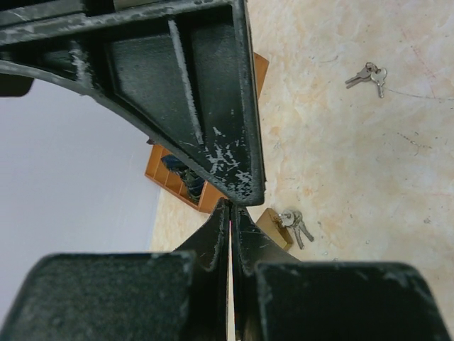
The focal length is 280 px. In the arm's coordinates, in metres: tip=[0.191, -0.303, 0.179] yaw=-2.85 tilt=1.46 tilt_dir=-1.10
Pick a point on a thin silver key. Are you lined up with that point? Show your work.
Thin silver key: pixel (377, 76)
Going straight down, the gripper lands at: (398, 244)
Offset right in the picture ≈ 0.028 m, after correcting for the viewing angle (in raw pixels, the point is left of the landing spot)
Offset up in the picture ≈ 0.160 m
Picture right, in the arm's axes = (cos(yaw), sin(yaw)) = (cos(-2.85), sin(-2.85)) = (-0.958, -0.287)
Picture up, in the arm's axes = (-sin(yaw), cos(yaw)) = (0.287, -0.958)
Move = offset right × picture right + offset up × picture up = 0.028 × (-0.958, -0.287) + 0.160 × (0.287, -0.958) = (0.019, -0.161) m
Goal = tip + move = (0.191, -0.303) + (0.019, -0.161) = (0.210, -0.464) m
Distance to move = √(0.019² + (-0.161)²) = 0.162 m
Lined up (within 0.02 m)? 0.162 ≥ 0.02, so no
